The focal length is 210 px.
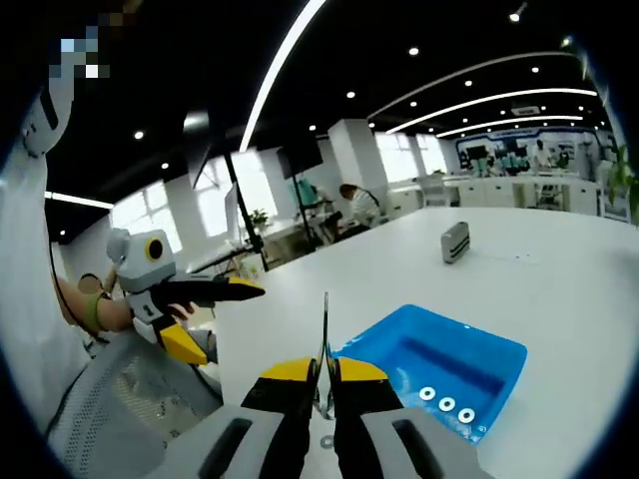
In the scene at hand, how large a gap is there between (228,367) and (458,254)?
20.31 inches

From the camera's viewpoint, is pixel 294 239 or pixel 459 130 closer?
pixel 294 239

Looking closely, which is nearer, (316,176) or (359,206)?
(359,206)

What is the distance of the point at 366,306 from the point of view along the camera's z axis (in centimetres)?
36.5

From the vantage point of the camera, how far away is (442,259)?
17.30 inches

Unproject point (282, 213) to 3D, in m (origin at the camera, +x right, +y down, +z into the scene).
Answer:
(-0.853, -0.931, 4.376)

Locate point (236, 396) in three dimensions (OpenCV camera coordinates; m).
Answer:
(-0.116, 0.188, 0.222)

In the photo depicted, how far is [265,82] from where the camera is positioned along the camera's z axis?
5.406 feet

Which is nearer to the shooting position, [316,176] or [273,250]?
[273,250]

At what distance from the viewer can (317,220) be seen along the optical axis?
2214 millimetres

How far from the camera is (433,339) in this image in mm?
208

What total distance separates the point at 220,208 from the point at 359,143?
3.044m

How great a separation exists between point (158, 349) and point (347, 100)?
13.358ft

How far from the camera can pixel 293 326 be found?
0.367m

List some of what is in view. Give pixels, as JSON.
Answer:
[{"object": "tweezers", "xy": [325, 334]}]

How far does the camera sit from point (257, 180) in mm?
4059

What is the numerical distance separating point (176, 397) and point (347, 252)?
2.065 feet

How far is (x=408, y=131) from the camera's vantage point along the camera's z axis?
16.080ft
